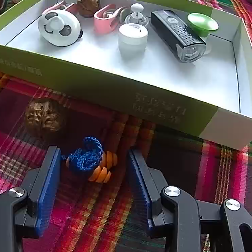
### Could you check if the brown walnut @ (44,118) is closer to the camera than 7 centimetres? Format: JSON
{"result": false}

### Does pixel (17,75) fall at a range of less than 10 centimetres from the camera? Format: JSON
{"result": false}

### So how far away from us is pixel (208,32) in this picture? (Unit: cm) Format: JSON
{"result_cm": 17}

